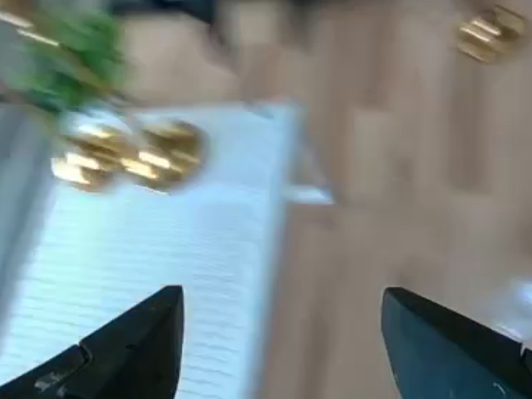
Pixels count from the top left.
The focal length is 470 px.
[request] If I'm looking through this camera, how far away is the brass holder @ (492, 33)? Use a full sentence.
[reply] The brass holder @ (492, 33) lies at roughly 50.3 centimeters from the camera.
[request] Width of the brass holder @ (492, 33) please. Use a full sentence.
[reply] In reality, the brass holder @ (492, 33) is 7.2 centimeters wide.
